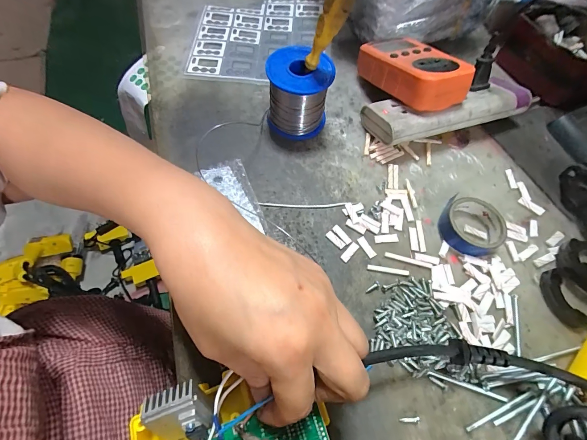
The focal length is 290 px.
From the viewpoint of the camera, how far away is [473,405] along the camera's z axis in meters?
0.216

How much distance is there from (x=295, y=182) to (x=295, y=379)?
196 millimetres

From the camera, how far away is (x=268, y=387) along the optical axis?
167 mm

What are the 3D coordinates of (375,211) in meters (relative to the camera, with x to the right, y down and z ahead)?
(0.079, -0.008, 0.283)

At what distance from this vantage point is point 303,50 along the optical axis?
29.3 centimetres

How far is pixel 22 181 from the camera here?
0.203 metres

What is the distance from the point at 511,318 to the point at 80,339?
420mm

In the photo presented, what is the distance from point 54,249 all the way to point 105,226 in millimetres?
154

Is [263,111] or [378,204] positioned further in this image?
[263,111]

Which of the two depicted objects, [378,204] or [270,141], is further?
[270,141]

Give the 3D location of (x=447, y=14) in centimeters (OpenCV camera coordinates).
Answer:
(19.5, -25.9, 37.1)

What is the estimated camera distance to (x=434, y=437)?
0.679 ft

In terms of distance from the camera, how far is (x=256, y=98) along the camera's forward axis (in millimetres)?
344

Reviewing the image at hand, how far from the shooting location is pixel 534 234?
0.282 metres

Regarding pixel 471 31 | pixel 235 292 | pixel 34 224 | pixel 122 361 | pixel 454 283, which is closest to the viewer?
pixel 235 292

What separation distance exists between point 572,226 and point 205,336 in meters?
0.354

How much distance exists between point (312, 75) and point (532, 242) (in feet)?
0.858

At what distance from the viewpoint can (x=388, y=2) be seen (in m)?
0.345

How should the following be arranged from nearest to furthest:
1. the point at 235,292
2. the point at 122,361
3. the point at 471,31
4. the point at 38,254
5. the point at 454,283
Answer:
the point at 235,292 → the point at 454,283 → the point at 122,361 → the point at 471,31 → the point at 38,254

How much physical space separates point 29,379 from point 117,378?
12.3 centimetres

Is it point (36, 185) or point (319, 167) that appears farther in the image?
point (319, 167)

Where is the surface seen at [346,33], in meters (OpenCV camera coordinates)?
(0.074, -0.259, 0.407)

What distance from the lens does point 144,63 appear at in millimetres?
363
